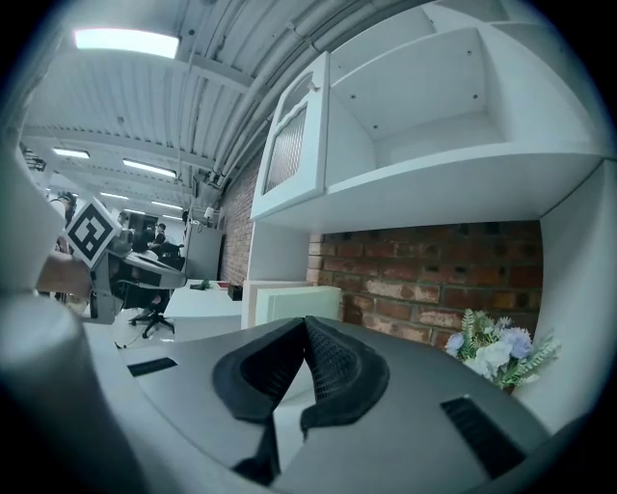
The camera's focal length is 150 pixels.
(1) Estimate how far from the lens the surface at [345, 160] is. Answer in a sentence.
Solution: The depth of the surface at [345, 160] is 27.9 centimeters.
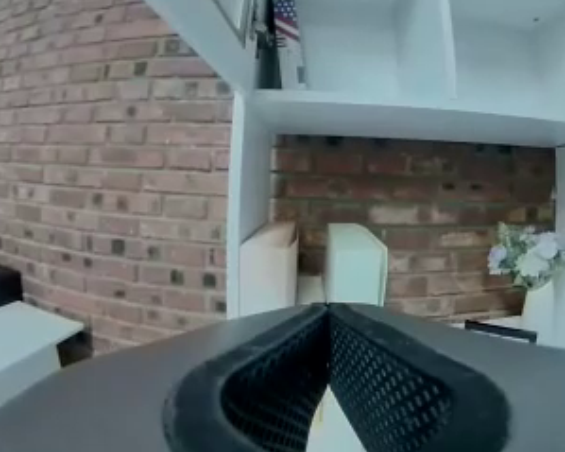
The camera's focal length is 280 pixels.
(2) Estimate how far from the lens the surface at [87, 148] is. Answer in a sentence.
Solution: The depth of the surface at [87, 148] is 70.3 centimeters.
